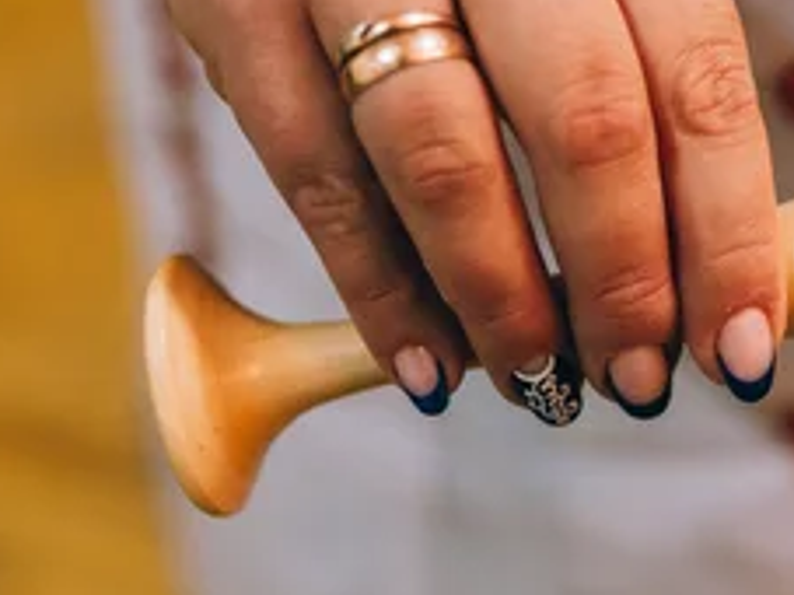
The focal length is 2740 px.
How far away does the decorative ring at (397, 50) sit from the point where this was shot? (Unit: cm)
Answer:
Around 38.9 centimeters
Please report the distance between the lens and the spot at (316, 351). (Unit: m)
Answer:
Around 0.454 meters
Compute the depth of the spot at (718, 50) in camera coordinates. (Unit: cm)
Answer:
Around 40.0 centimeters
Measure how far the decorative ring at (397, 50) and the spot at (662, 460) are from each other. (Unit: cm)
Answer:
Around 19.4 centimeters
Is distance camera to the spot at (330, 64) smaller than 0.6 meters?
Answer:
Yes
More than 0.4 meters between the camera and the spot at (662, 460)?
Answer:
Yes
